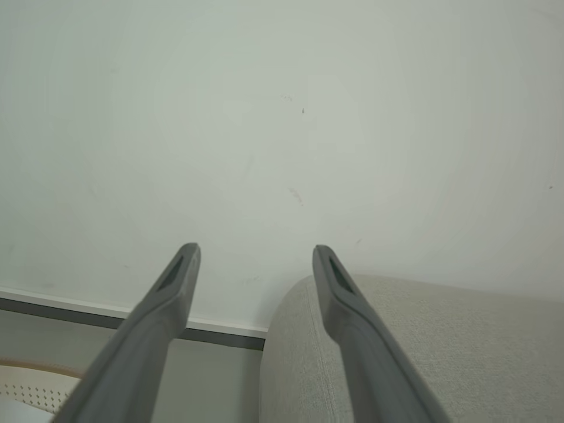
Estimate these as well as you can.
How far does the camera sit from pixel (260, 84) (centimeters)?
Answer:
It's 54.7 cm away.
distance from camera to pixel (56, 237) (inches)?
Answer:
24.3 in or so.
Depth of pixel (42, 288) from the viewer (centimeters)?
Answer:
Roughly 65.9 cm from the viewpoint.
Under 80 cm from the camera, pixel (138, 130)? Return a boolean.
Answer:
true
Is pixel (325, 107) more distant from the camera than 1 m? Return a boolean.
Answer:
false
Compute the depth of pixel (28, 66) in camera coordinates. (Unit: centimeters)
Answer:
Its depth is about 50.7 cm.
